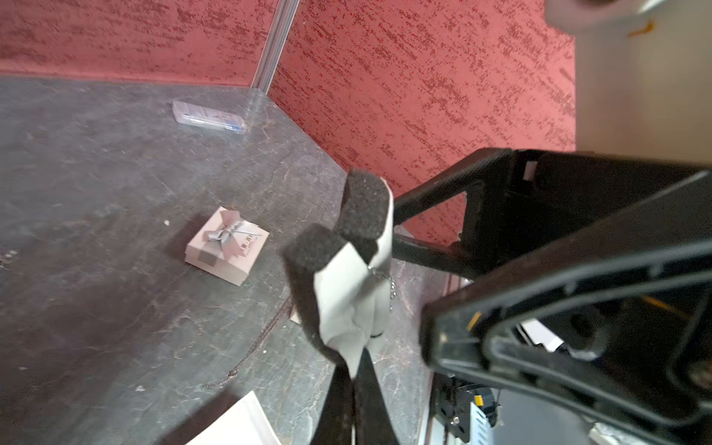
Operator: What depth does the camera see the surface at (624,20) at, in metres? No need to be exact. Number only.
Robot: 0.08
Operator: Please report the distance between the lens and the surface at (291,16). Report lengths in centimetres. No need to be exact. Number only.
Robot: 65
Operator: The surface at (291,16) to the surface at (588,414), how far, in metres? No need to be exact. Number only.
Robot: 0.83
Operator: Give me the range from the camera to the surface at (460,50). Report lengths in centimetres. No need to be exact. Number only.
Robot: 54
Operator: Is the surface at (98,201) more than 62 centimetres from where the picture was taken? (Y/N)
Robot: N
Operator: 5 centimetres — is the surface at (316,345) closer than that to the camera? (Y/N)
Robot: N
